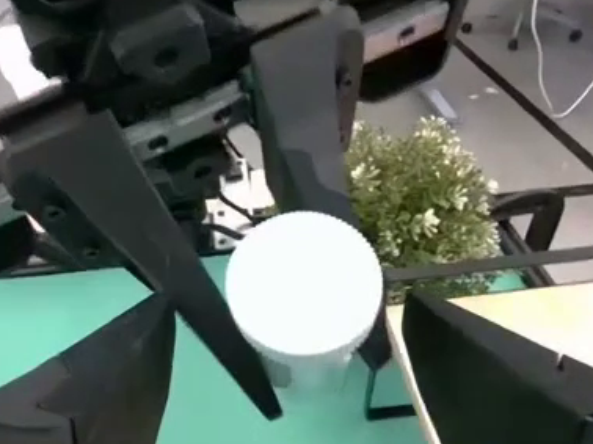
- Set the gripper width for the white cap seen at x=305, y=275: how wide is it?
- Something like 2.8 cm.
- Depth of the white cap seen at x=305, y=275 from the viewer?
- The camera is 9.3 cm from the white cap seen at x=305, y=275.
